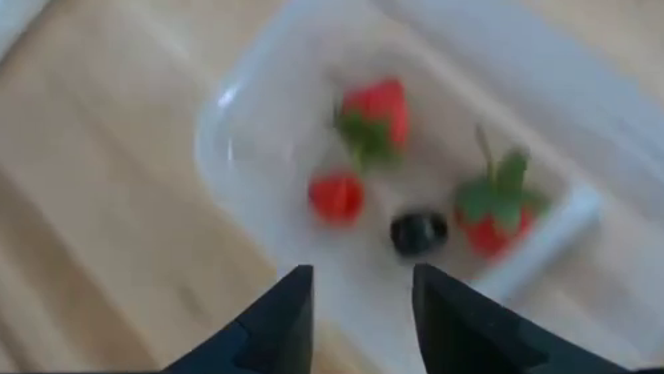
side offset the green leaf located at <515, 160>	Right: 7.5 centimetres.
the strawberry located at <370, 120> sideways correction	Right: 1.1 centimetres.
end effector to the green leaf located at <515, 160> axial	9.4 centimetres.
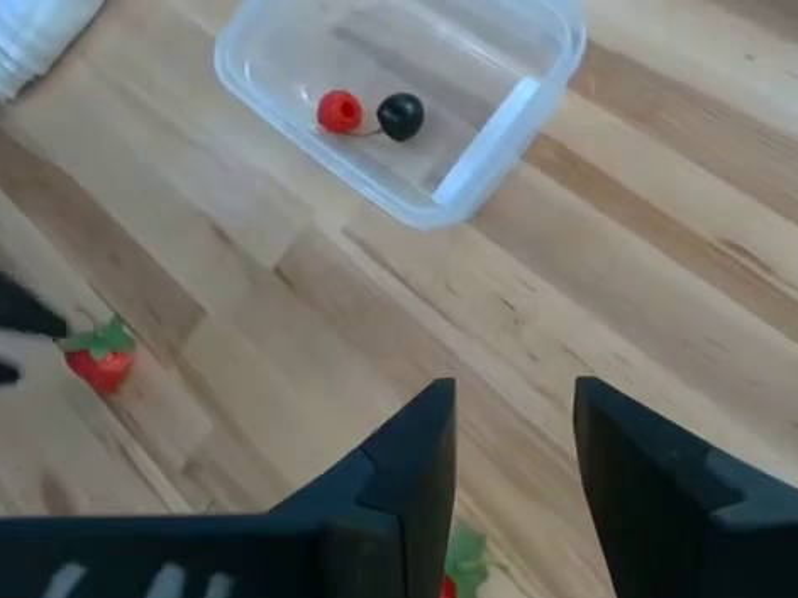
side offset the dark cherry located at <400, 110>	Left: 4.6 centimetres.
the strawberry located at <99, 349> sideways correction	Left: 23.9 centimetres.
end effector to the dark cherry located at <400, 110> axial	21.0 centimetres.
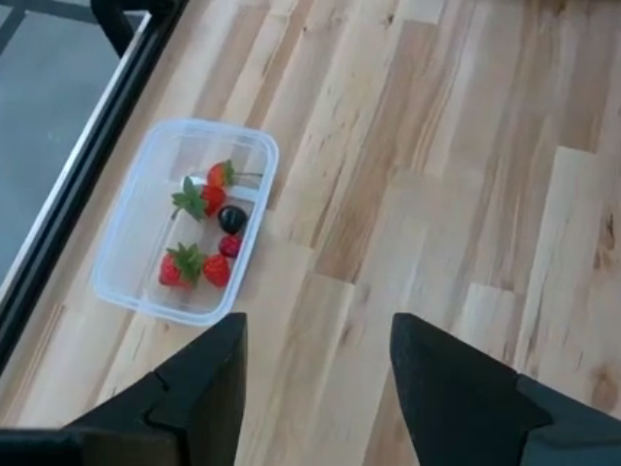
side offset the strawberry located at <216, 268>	Left: 7.2 centimetres.
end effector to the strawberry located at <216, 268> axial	28.7 centimetres.
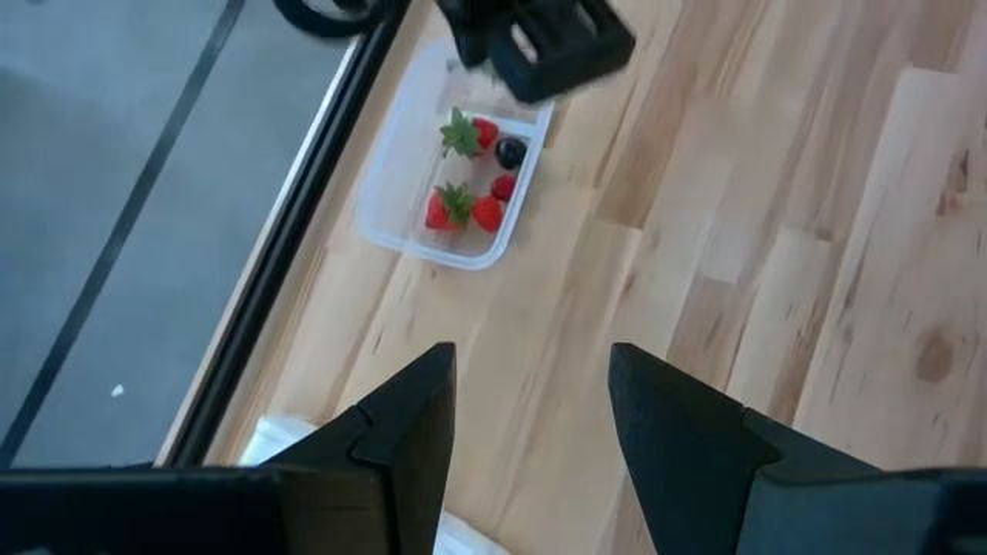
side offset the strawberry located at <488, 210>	Left: 1.9 centimetres.
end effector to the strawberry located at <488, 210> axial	30.2 centimetres.
